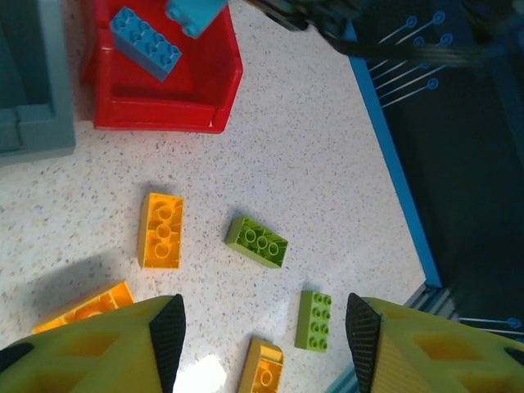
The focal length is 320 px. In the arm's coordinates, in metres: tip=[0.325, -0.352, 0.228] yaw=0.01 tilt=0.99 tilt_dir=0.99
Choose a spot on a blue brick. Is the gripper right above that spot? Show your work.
Blue brick: at (144, 45)
Going straight down, the gripper lands at: (110, 300)
Gap right in the picture ≈ 0.002 m
Gap up in the picture ≈ 0.227 m
Picture right, in the arm's axes = (cos(yaw), sin(yaw)) = (cos(0.01), sin(0.01)) = (1.000, 0.010)
Picture up, in the arm's axes = (-sin(yaw), cos(yaw)) = (-0.010, 1.000)
Move = gap right · picture right + gap up · picture up = 0.002 · (1.000, 0.010) + 0.227 · (-0.010, 1.000) = (0.000, 0.227) m
Goal = tip + move = (0.325, -0.352) + (0.000, 0.227) = (0.325, -0.125) m
Length of the move = √(0.000² + 0.227²) = 0.227 m
Lined up (within 0.02 m)? 0.227 ≥ 0.02, so no
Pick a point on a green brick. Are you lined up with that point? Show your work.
Green brick: at (248, 237)
Going straight down, the gripper lands at: (110, 300)
Gap right in the picture ≈ 0.134 m
Gap up in the picture ≈ 0.062 m
Picture right, in the arm's axes = (cos(yaw), sin(yaw)) = (cos(0.01), sin(0.01)) = (1.000, 0.010)
Picture up, in the arm's axes = (-sin(yaw), cos(yaw)) = (-0.010, 1.000)
Move = gap right · picture right + gap up · picture up = 0.134 · (1.000, 0.010) + 0.062 · (-0.010, 1.000) = (0.133, 0.063) m
Goal = tip + move = (0.325, -0.352) + (0.133, 0.063) = (0.458, -0.289) m
Length of the move = √(0.133² + 0.063²) = 0.147 m
Lined up (within 0.02 m)? 0.147 ≥ 0.02, so no
